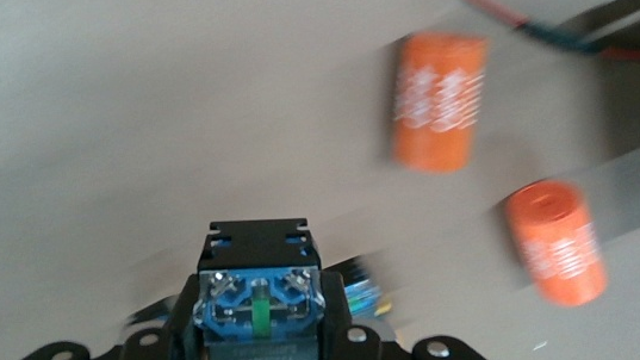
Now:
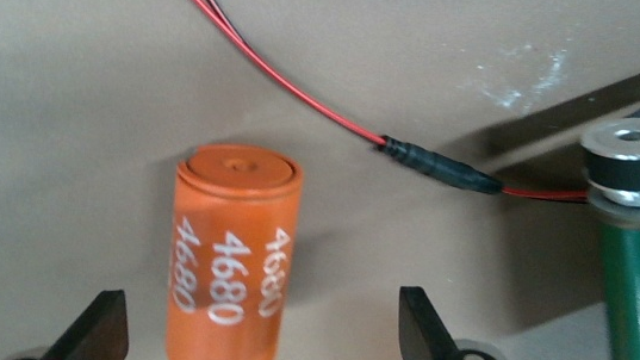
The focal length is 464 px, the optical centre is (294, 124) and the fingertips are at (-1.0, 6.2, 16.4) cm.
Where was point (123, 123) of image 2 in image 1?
[365, 22]
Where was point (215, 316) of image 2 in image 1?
[433, 127]
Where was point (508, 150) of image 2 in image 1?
[605, 24]
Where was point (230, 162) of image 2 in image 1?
[438, 38]
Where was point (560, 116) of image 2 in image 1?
out of view
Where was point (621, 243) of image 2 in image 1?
out of view
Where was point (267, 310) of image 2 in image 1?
[462, 125]
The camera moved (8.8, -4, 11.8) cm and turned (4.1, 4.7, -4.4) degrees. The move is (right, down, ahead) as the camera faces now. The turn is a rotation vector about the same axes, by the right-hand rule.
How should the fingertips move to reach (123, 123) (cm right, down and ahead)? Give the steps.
Match in image 1: (365, 22)
Lens distortion: small
Corrected for the turn = (365, 22) rotated by (-4.1, -4.7, 4.4) degrees = (332, 61)
Shift in x = 332 - 123 = 209 px
Pixels from centre = 332 - 294 = 38 px
Depth = (focal length * move right - pixels from centre * move ahead) / shift = (464 * 8.8 - 38 * 11.8) / 209 = (4083.2 - 448.4) / 209 = 3634.8 / 209 = 17.4 cm
Right of the camera = (x - centre x) * depth / focal length = (123 - 294) * 17.4 / 464 = -6.4 cm
Down from the camera = (y - centre y) * depth / focal length = (123 - 124) * 17.4 / 464 = 0.0 cm
Offset = (right, down, depth) - fingertips = (-6.4, 0.0, 17.4) - (-1.0, 6.2, 16.4) = (-5.4, -6.2, 1.0) cm
Is that point where the fingertips would close? no
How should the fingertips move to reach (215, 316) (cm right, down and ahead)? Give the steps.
Match in image 1: (433, 127)
Lens distortion: small
Corrected for the turn = (433, 127) rotated by (-4.1, -4.7, 4.4) degrees = (391, 169)
Shift in x = 391 - 215 = 176 px
Pixels from centre = 391 - 294 = 97 px
Depth = (focal length * move right - pixels from centre * move ahead) / shift = (464 * 8.8 - 97 * 11.8) / 176 = (4083.2 - 1144.6) / 176 = 2938.6 / 176 = 16.7 cm
Right of the camera = (x - centre x) * depth / focal length = (215 - 294) * 16.7 / 464 = -2.8 cm
Down from the camera = (y - centre y) * depth / focal length = (316 - 124) * 16.7 / 464 = 6.9 cm
Offset = (right, down, depth) - fingertips = (-2.8, 6.9, 16.7) - (-1.0, 6.2, 16.4) = (-1.8, 0.7, 0.3) cm
Is that point where the fingertips would close? yes
